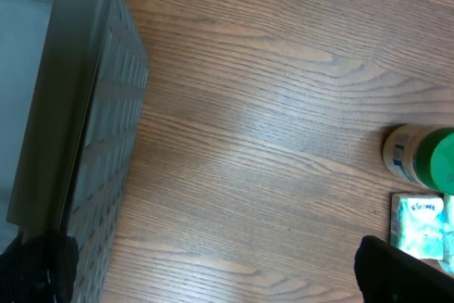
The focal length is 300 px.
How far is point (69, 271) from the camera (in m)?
0.10
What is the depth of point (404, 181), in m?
0.38
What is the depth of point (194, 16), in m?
0.36
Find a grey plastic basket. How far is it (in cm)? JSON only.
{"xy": [6, 57], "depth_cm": 35.0}
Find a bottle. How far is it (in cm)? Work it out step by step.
Pixel: (443, 157)
Edges: (436, 190), (445, 127)
Size in pixels = √((445 − 436)² + (190 − 127)²) = 64 px
Physical size ≈ 6.3 cm
Distance from the camera = focal length × physical size / size in pixels = 300 × 6.3 / 64 = 29.5 cm
